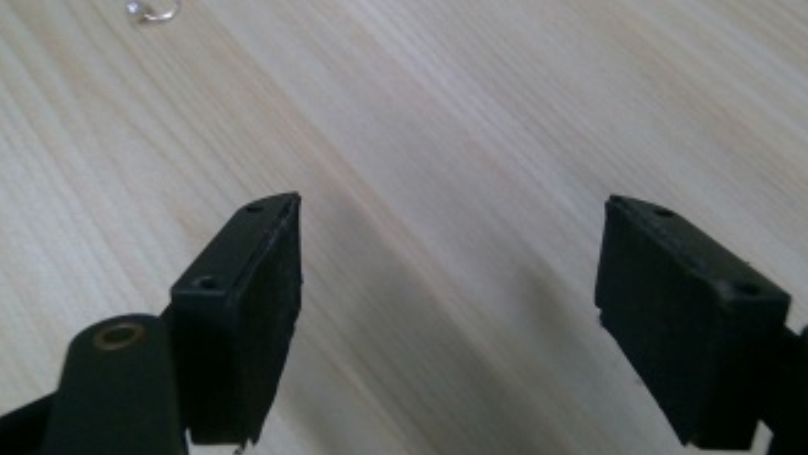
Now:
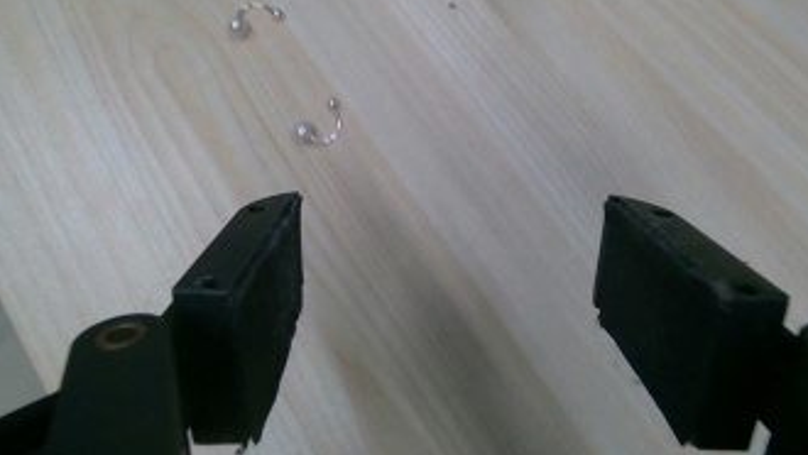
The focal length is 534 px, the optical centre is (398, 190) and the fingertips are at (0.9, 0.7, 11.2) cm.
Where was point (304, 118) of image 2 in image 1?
out of view
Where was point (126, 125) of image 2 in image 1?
out of view
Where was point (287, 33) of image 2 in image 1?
out of view
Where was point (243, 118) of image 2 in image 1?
[76, 8]
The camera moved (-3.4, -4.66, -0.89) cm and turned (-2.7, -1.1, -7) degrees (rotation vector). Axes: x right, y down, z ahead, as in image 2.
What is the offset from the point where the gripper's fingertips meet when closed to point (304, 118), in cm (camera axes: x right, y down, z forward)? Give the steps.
In image 1: out of view, so can't triangulate
Depth ≈ 15.3 cm
Right of the camera = (x - centre x) × depth / focal length = (304 - 398) × 15.3 / 534 = -2.7 cm
Down from the camera = (y - centre y) × depth / focal length = (118 - 190) × 15.3 / 534 = -2.1 cm
Offset = (right, down, depth) - fingertips = (-2.7, -2.1, 15.3) - (0.9, 0.7, 11.2) = (-3.6, -2.8, 4.1) cm
Between the fingers? no
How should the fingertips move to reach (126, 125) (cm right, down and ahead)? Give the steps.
In image 1: out of view, so can't triangulate
Depth ≈ 15.3 cm
Right of the camera = (x - centre x) × depth / focal length = (126 - 398) × 15.3 / 534 = -7.8 cm
Down from the camera = (y - centre y) × depth / focal length = (125 - 190) × 15.3 / 534 = -1.9 cm
Offset = (right, down, depth) - fingertips = (-7.8, -1.9, 15.3) - (0.9, 0.7, 11.2) = (-8.7, -2.6, 4.1) cm
Between the fingers? no
